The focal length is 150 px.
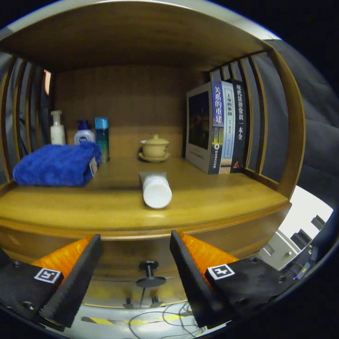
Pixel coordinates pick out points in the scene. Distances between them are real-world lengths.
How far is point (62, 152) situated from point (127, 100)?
0.281 metres

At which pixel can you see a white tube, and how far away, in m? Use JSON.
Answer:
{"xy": [156, 189], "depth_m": 0.187}

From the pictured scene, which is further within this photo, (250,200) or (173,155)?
(173,155)

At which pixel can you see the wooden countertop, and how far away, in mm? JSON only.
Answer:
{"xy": [111, 207], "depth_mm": 190}

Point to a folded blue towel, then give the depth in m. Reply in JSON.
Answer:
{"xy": [57, 165], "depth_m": 0.222}

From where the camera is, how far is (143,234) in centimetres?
14.6

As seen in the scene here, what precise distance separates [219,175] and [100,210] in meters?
0.272

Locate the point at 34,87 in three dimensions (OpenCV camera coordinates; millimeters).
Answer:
(-326, -261, 223)

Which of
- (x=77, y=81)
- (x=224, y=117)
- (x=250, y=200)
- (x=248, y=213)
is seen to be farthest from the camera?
(x=77, y=81)

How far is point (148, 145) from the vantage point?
403mm

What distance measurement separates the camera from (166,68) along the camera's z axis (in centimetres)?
42.3

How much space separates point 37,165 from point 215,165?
0.379 m

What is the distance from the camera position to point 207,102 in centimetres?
32.4

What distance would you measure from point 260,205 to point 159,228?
17.2cm

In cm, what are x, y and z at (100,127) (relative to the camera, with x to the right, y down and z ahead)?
(-18.6, -13.6, 38.1)

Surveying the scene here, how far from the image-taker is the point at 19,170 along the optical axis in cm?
19.6

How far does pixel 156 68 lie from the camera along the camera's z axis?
1.365 feet

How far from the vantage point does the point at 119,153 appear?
48.1cm

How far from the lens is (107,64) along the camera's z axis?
0.363 metres

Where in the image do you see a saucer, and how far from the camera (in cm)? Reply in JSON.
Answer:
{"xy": [154, 159], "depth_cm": 41.4}
